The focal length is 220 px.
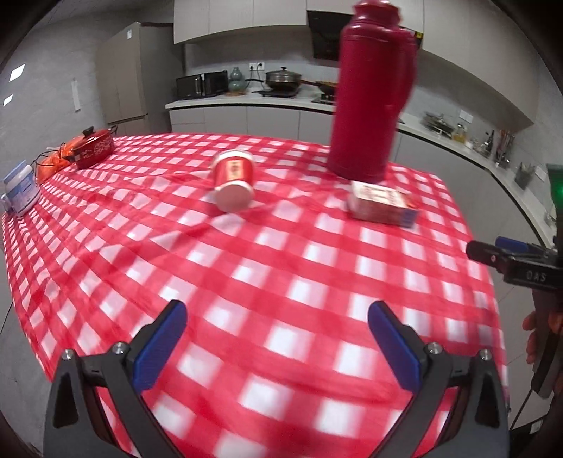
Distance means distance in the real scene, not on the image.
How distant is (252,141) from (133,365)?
1.825 ft

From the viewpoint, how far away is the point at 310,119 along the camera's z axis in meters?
1.397

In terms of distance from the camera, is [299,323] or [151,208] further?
[151,208]

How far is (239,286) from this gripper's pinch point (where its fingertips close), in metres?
0.093

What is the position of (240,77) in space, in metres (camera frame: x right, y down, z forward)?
(-0.344, -1.600, 1.652)

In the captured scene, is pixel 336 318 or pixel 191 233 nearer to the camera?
pixel 336 318

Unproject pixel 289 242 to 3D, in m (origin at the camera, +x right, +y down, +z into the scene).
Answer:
(0.018, 0.002, 0.261)

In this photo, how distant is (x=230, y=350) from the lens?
16.7 centimetres

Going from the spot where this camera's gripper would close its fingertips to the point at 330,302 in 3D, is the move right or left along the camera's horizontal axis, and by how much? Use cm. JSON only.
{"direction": "right", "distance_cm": 5.6}

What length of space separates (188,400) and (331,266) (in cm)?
20.0

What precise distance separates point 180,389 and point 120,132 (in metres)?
2.607

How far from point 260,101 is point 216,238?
1601mm

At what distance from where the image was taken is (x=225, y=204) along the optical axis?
0.923 feet

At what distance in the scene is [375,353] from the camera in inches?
6.44

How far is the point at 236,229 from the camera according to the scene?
0.275m

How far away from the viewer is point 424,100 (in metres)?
1.307

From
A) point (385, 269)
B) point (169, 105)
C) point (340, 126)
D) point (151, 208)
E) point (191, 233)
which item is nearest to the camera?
point (385, 269)

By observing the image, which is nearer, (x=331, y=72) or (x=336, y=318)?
(x=336, y=318)

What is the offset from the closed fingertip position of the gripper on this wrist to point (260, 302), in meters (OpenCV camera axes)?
(-0.014, 0.026, 0.073)

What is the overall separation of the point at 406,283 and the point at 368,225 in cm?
10.4

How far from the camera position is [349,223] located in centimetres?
29.0

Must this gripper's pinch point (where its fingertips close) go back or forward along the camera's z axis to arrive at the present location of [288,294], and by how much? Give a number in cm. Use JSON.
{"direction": "forward", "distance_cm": 8.0}

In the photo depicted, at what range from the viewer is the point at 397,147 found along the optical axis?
130.3 centimetres

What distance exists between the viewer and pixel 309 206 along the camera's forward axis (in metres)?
0.309

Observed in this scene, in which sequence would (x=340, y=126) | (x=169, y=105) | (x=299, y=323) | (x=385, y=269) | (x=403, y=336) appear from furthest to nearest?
(x=169, y=105) → (x=340, y=126) → (x=385, y=269) → (x=299, y=323) → (x=403, y=336)

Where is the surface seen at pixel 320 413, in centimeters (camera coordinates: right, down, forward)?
(3.6, 13.8, 12.8)

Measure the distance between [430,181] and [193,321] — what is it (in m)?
0.566
